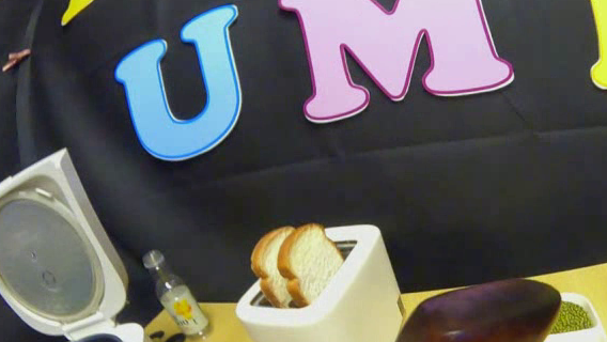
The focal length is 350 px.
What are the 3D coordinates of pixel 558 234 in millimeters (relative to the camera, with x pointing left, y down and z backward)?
(-453, 123, -479)

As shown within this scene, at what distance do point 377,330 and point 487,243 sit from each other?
0.310m

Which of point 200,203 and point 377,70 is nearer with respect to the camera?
point 377,70

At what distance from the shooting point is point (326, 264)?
376 mm

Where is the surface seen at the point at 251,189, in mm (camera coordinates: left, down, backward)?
(100, 38, -650)

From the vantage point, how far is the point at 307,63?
567 mm

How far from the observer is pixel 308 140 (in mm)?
596

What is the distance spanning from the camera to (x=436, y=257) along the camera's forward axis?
564 millimetres

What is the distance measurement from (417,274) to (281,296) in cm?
35.4

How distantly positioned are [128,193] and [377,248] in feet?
2.014

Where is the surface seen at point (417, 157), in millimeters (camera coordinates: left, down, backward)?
(-186, -27, -540)

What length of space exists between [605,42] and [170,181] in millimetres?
890

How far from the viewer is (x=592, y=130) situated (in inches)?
16.70

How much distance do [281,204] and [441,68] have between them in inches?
15.34

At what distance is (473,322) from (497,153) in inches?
20.88

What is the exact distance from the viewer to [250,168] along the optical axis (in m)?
0.640

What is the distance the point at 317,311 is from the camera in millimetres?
290

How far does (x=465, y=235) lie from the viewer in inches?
21.21

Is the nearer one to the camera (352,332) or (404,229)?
(352,332)

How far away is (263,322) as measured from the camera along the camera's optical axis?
30.5 centimetres

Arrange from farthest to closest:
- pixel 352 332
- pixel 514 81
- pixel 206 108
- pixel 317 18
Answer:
pixel 206 108 → pixel 317 18 → pixel 514 81 → pixel 352 332

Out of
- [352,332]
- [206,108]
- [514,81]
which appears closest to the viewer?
[352,332]

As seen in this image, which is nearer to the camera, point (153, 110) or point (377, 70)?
point (377, 70)
